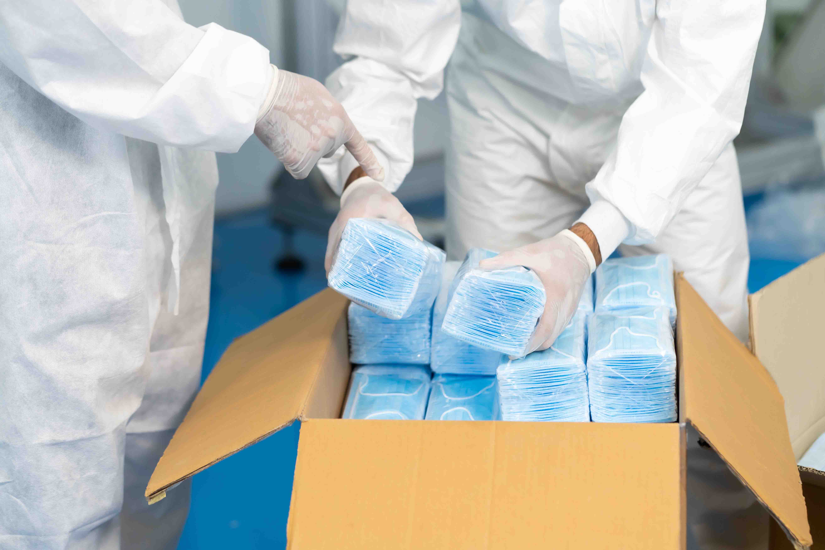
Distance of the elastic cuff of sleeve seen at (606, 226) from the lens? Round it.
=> 1.4 m
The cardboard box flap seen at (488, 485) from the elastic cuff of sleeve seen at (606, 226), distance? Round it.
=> 0.4 m
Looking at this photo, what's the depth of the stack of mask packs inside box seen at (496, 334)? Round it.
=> 1.2 m
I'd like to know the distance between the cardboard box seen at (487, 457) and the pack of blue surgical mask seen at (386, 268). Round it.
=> 0.3 m
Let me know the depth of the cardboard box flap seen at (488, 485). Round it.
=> 1.1 m
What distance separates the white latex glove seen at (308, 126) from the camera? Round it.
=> 1.3 m
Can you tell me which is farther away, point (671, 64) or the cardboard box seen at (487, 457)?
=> point (671, 64)
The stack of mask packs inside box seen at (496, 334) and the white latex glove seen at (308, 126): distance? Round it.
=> 0.3 m
